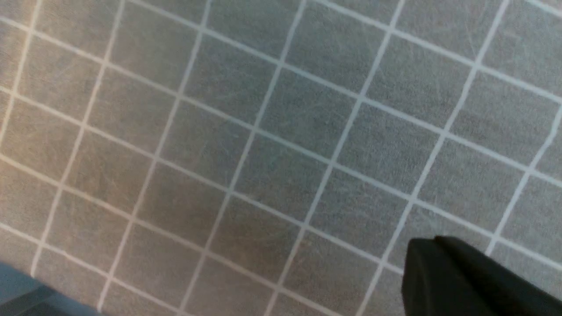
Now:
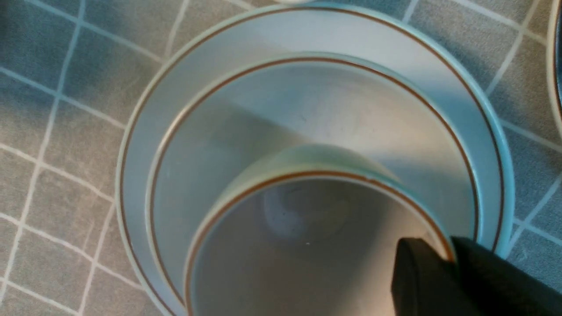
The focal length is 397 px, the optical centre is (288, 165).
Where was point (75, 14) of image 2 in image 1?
out of view
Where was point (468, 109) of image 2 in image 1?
out of view
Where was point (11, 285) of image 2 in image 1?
out of view
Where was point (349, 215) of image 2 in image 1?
out of view
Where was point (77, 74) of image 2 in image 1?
out of view
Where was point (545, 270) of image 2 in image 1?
out of view
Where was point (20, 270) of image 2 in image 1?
out of view
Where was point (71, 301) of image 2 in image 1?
out of view
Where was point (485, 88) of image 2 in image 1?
out of view
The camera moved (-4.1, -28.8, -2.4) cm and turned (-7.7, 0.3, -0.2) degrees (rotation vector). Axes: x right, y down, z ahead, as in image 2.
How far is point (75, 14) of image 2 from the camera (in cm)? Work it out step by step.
Same point in image 1: out of view, so can't triangulate
Estimated depth ≈ 19.0 cm
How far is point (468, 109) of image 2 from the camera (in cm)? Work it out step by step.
Same point in image 1: out of view, so can't triangulate
Estimated depth ≈ 17.2 cm
